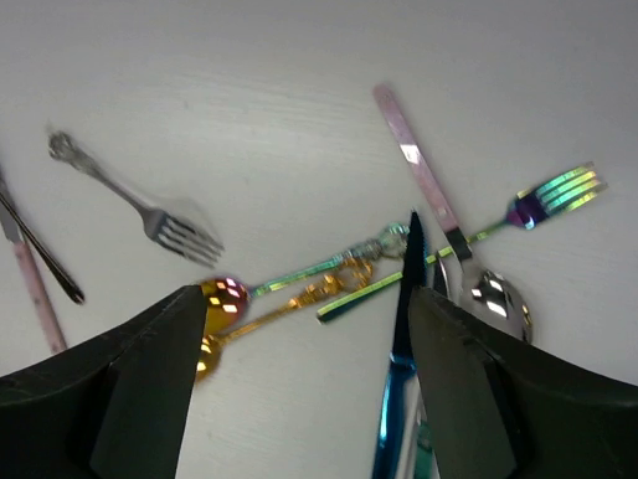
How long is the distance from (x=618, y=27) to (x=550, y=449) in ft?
1.134

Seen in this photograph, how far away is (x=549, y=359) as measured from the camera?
0.089 m

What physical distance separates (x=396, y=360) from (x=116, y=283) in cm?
24.5

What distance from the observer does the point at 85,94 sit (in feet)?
1.401

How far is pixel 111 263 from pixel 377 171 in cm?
24.3

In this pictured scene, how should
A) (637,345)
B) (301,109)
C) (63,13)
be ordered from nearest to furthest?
1. (637,345)
2. (301,109)
3. (63,13)

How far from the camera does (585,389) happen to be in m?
0.072

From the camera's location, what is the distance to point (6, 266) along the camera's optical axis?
1.478ft

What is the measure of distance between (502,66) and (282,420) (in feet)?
0.998

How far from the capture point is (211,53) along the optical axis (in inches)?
15.52

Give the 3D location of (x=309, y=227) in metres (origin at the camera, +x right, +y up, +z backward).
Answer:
(-0.007, 0.009, -0.373)

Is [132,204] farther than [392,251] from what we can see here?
Yes

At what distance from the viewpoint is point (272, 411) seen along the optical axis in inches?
15.00

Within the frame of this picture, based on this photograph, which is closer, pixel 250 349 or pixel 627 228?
pixel 627 228

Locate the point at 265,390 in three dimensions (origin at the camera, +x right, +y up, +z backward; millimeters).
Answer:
(-42, -117, -383)

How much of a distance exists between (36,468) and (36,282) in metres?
0.439

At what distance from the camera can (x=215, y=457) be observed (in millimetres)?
394

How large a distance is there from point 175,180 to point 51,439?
35.9 cm

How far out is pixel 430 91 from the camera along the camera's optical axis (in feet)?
1.146

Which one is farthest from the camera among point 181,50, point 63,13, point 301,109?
point 63,13

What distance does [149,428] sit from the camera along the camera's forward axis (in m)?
0.100

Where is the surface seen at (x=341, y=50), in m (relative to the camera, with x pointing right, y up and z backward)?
(0.017, 0.143, -0.366)

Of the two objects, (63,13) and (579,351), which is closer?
(579,351)
